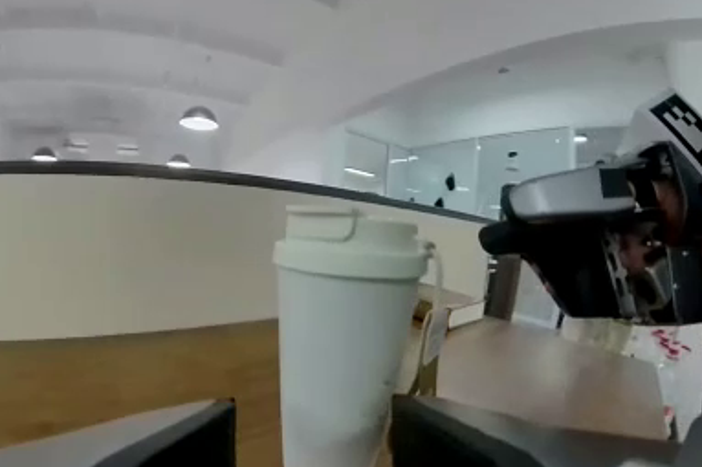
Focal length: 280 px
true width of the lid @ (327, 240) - 3.0 centimeters
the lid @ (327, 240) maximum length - 6.9 centimeters
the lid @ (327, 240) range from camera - 12.6 centimeters
